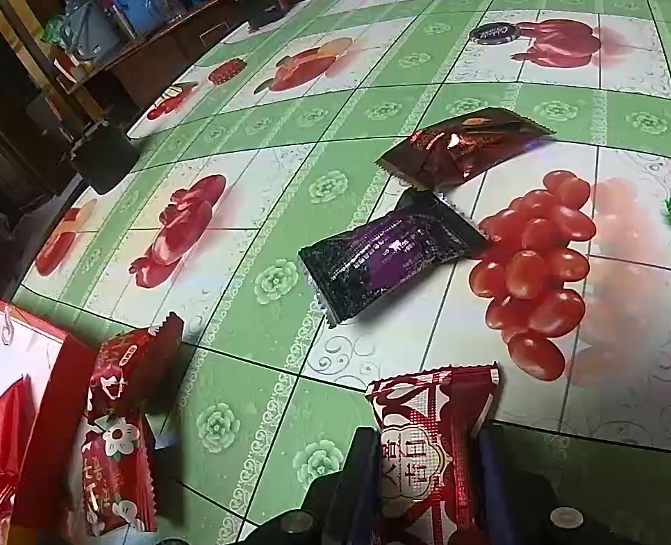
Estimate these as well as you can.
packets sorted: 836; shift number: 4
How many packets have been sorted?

836 packets

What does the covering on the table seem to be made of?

It seems to be made of plastic or vinyl.

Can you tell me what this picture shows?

A gripper is at a red and white packet on a table with a green and white fruit-patterned cover, with other shiny wrapped packets lying around.

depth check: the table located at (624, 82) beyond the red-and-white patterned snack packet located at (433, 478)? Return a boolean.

true

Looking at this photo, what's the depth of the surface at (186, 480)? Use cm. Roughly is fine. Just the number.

15

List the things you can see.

Wrapped snack packets, a patterned tablecloth, gripper jaws, a red-edged box

